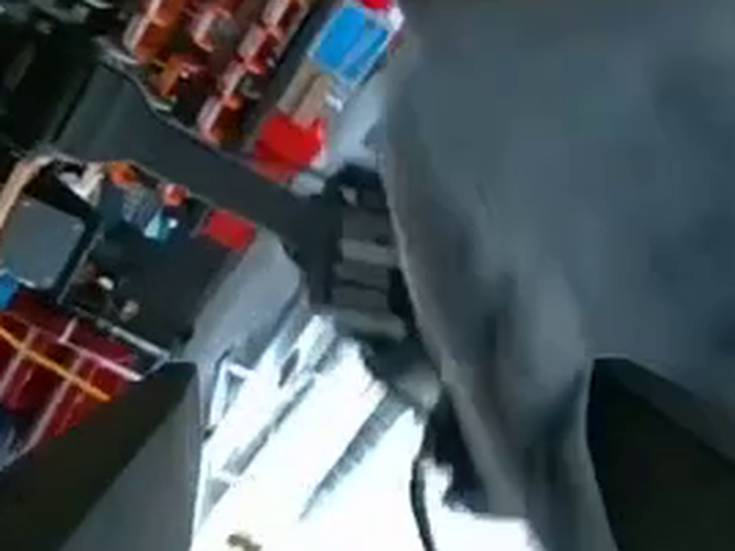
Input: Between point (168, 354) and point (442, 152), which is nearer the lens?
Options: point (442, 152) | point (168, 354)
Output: point (442, 152)
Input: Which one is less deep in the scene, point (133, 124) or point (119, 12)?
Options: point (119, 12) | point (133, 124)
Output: point (133, 124)
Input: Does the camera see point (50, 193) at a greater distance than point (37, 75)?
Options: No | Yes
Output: Yes
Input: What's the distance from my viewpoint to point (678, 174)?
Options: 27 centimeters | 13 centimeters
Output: 13 centimeters
